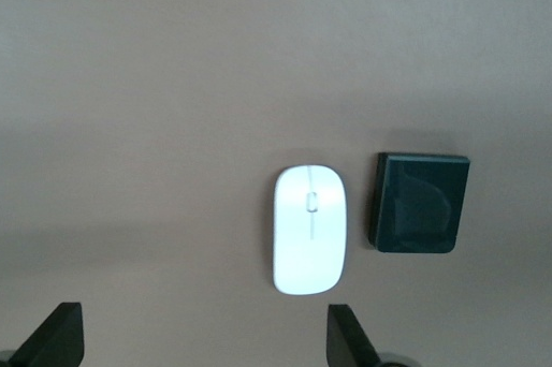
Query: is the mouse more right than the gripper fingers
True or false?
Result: True
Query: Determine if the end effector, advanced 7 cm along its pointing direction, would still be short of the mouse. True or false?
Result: True
